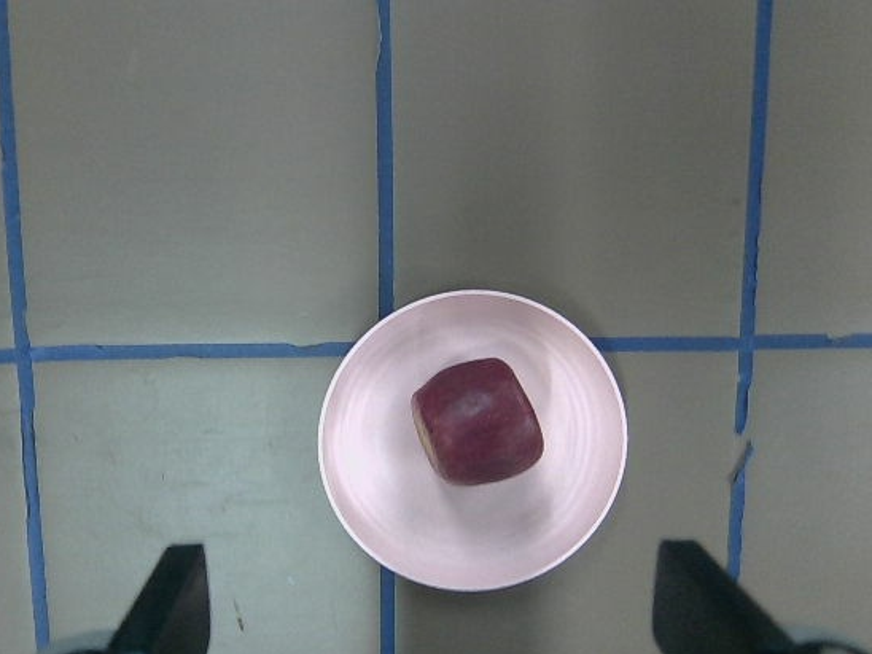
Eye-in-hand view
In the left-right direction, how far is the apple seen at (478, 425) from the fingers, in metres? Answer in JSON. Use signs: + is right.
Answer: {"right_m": 0.040}
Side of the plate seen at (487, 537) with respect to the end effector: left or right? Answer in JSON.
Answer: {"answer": "right"}
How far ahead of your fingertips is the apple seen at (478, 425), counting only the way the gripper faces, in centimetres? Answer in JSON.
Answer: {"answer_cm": 25.6}
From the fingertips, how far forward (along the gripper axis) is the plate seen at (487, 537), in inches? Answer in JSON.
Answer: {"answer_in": 12.7}
